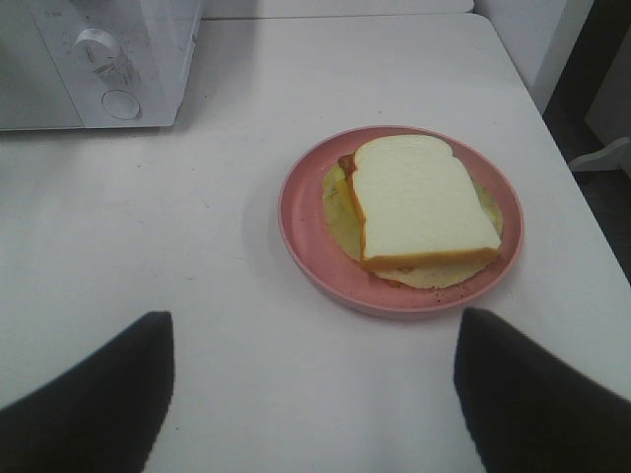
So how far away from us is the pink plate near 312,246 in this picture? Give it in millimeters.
Close to 430 mm.
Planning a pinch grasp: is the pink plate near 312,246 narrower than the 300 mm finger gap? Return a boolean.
true
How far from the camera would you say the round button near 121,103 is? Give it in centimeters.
48.9 cm, roughly.
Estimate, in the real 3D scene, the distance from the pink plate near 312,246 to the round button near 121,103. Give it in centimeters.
I'd say 24.1 cm.
